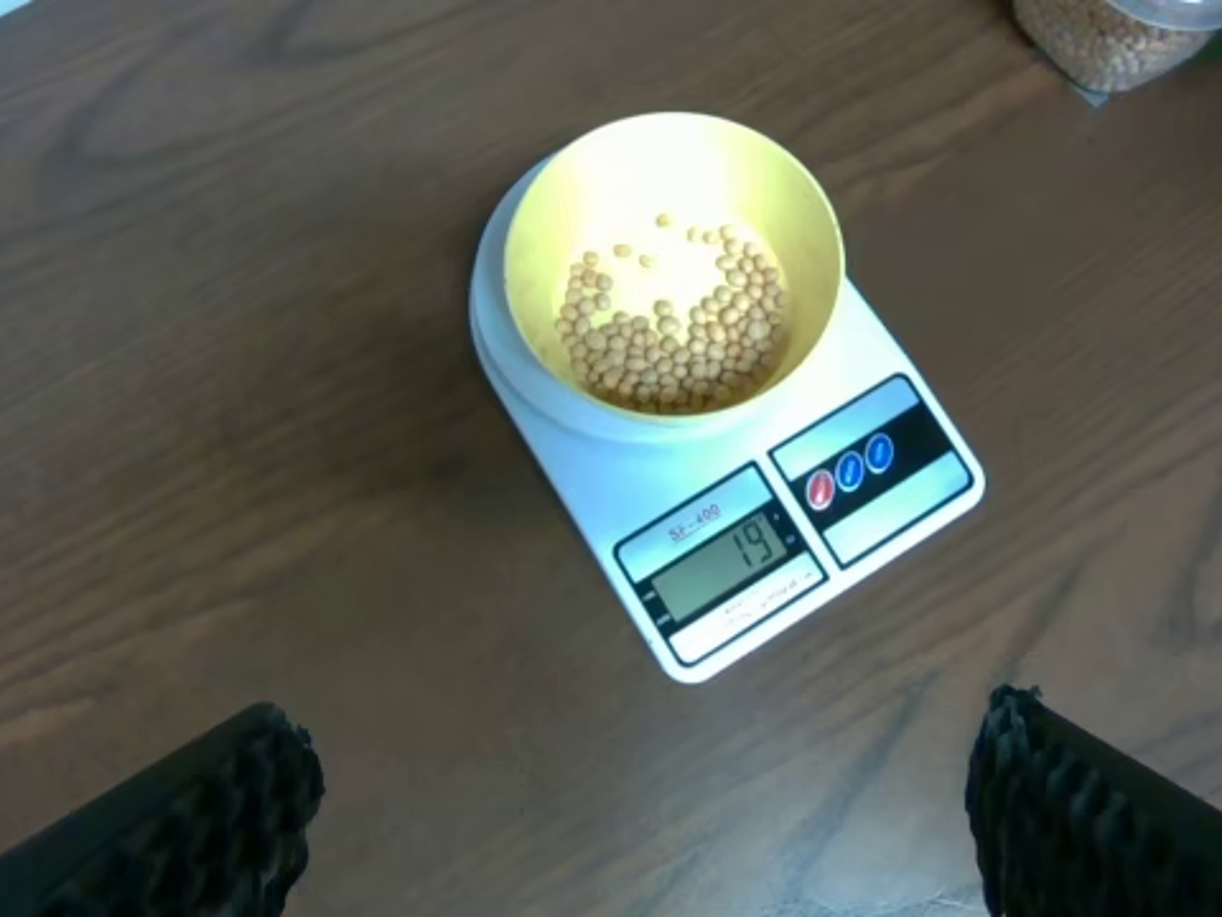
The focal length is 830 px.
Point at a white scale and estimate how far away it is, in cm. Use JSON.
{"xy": [744, 513], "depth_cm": 32.7}
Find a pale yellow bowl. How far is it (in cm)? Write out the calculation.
Location: (686, 166)
Endpoints: (527, 193), (819, 339)
Size in pixels = √((819 − 527)² + (339 − 193)²) = 326 px
Physical size ≈ 11.8 cm
Distance from the camera = focal length × physical size ÷ size in pixels = 830 × 11.8 ÷ 326 = 30.0 cm
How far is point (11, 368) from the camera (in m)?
0.372
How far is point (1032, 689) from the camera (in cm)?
32.5
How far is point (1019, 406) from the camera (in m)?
0.358
